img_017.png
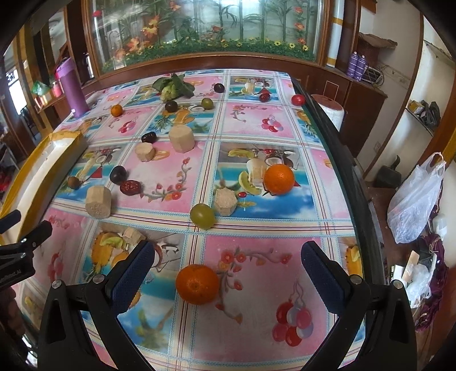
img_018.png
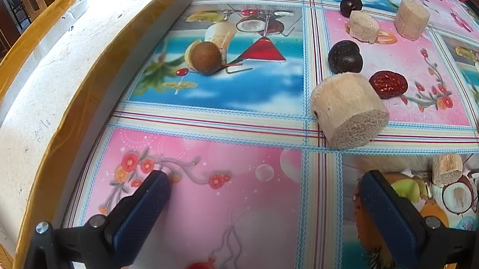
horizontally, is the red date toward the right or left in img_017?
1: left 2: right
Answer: 1: left
